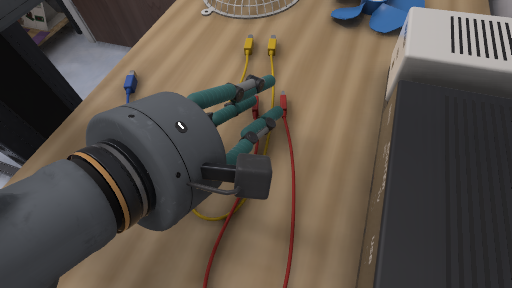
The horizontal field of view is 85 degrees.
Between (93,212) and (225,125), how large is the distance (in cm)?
25.4

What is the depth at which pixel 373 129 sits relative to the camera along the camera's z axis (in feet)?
1.243

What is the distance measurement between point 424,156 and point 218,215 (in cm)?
21.8

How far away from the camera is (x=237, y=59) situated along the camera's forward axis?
18.95 inches

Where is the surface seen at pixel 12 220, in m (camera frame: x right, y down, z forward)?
(-0.118, 0.037, 0.136)

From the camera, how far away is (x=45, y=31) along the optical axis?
1.775 m

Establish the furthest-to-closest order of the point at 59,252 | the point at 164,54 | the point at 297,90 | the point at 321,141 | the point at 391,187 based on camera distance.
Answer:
the point at 164,54, the point at 297,90, the point at 321,141, the point at 391,187, the point at 59,252

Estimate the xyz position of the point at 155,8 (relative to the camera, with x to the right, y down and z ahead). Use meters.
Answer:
(-0.521, -0.703, 1.466)

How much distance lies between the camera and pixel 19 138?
0.799 metres

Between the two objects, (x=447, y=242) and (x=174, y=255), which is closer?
(x=447, y=242)

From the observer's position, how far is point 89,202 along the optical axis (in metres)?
0.159

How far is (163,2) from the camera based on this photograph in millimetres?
1417

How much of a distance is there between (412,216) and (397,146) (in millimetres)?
66

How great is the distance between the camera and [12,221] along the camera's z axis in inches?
5.36

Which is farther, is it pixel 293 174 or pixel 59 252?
pixel 293 174

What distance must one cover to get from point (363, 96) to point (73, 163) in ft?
1.216

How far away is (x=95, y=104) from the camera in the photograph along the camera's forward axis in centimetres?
44.3

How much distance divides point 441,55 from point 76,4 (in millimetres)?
1967

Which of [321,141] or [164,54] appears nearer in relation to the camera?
[321,141]

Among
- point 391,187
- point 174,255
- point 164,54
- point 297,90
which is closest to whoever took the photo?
point 391,187

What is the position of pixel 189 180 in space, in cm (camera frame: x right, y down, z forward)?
(-4.6, 2.5, 19.6)

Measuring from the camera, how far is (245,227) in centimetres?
31.5

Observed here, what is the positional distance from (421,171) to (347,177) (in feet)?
0.349
